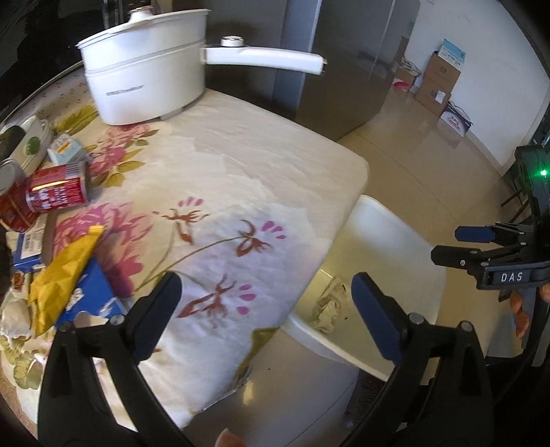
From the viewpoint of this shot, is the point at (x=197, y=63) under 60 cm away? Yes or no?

yes

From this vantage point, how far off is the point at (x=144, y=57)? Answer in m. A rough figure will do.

From the viewpoint of this photo, the point at (x=144, y=57) is 0.18 m away.

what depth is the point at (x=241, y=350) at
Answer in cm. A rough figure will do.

The point at (x=241, y=350) lies at roughly 14 cm from the camera.

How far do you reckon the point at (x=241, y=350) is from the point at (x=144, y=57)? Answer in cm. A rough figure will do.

Taking depth into account, the point at (x=241, y=350) and the point at (x=144, y=57) are 35 cm apart.

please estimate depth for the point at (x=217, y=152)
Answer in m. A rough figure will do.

Seen from the camera, the point at (x=217, y=152) lies at a depth of 0.25 m.

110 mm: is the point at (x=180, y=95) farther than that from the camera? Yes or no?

yes

